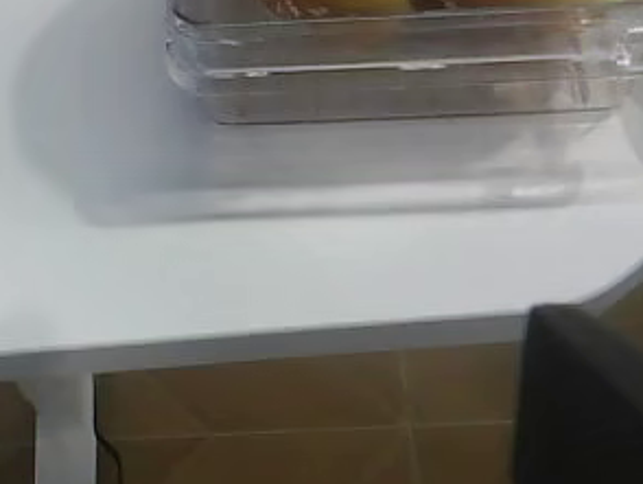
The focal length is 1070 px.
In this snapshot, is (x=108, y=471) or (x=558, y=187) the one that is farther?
(x=108, y=471)

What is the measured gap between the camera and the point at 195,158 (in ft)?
1.026

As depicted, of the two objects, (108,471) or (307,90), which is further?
(108,471)

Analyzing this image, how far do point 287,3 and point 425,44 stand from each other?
0.038 m

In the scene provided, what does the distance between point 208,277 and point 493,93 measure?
0.096 m

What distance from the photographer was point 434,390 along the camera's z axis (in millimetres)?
1147

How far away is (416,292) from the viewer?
29.2cm

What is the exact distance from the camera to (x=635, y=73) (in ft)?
0.987

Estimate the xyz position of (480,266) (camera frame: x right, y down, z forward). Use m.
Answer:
(0.043, 0.006, 0.297)

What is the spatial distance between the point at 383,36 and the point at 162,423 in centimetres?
90.4

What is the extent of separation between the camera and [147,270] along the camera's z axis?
29.4 centimetres

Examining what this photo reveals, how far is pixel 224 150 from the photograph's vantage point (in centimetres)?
31.5

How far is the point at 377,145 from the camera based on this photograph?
316mm

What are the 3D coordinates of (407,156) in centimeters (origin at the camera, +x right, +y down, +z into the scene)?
(2.5, -2.5, 31.4)

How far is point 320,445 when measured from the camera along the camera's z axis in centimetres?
111.6

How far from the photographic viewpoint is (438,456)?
1114 millimetres

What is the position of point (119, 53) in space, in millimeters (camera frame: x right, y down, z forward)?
(-64, -60, 333)

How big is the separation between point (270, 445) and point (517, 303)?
0.853 metres

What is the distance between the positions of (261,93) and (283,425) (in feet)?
2.860

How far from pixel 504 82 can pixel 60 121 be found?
131mm
